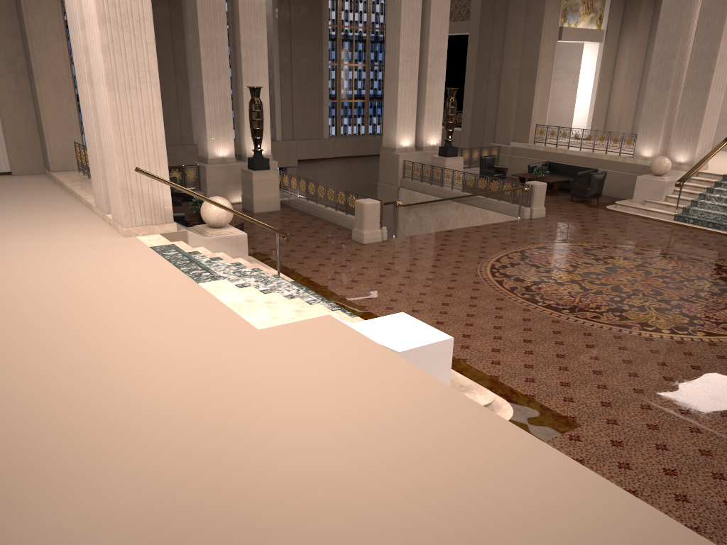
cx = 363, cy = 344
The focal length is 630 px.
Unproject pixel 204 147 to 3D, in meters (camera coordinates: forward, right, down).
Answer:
(15.60, -3.97, -4.91)

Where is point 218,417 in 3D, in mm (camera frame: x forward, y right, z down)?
(4295, -997, 504)

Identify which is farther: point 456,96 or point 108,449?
point 456,96

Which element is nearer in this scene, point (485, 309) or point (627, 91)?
point (485, 309)

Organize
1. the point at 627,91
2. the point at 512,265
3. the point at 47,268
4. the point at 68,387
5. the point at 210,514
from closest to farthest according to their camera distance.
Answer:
the point at 210,514 → the point at 68,387 → the point at 47,268 → the point at 512,265 → the point at 627,91

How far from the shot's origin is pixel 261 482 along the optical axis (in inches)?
143

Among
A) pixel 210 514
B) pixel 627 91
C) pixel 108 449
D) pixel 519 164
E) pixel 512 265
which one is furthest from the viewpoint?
pixel 627 91

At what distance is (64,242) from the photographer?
8.44 meters

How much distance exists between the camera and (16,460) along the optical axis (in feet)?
12.4

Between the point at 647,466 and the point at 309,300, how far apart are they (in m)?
4.39

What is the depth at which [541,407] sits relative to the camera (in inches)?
256

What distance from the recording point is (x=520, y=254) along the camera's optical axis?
12047 mm

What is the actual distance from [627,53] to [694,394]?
19.4 meters

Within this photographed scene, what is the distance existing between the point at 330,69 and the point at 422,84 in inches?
285

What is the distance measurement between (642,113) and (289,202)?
9824mm

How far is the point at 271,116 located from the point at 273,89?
3.20 ft

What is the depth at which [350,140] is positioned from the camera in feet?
81.6

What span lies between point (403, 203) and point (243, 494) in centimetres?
1607

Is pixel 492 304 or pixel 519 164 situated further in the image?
pixel 519 164

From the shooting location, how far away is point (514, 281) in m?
10.5

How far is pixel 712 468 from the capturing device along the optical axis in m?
5.56

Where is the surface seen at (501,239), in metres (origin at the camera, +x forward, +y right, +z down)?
(13.06, 2.88, -2.19)

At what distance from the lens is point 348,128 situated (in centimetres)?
2567
